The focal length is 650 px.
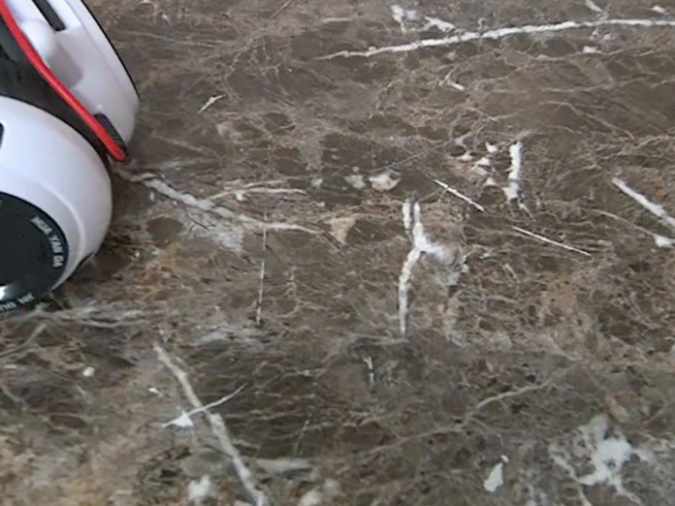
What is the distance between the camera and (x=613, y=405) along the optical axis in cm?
27.1

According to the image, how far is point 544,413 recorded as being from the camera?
0.271 m

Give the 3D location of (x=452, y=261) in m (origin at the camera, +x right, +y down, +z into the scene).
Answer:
(0.056, 0.003, 0.312)

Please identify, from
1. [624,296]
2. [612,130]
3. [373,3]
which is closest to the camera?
[624,296]

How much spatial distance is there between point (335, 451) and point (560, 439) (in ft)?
0.299

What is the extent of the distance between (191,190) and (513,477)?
198 mm

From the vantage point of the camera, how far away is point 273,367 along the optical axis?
0.285 m

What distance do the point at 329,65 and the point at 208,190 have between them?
0.357 feet

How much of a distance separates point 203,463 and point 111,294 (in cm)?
8.8

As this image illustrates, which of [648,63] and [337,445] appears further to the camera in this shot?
[648,63]

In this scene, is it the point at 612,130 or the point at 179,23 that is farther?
the point at 179,23

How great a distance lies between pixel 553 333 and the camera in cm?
28.9

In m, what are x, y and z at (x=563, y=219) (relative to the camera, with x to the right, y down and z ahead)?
(0.116, -0.017, 0.324)

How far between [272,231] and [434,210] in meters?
0.082

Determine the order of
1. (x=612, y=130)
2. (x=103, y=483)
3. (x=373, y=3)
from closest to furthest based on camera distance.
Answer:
1. (x=103, y=483)
2. (x=612, y=130)
3. (x=373, y=3)

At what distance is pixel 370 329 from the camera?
0.963 ft

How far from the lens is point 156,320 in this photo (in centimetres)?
29.9

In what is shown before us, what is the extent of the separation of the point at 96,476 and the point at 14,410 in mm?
46

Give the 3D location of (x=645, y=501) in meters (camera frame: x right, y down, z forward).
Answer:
(0.120, 0.090, 0.251)

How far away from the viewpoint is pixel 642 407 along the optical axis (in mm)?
271

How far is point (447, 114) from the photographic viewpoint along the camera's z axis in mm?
364

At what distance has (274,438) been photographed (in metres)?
0.269

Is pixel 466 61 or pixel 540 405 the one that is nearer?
pixel 540 405
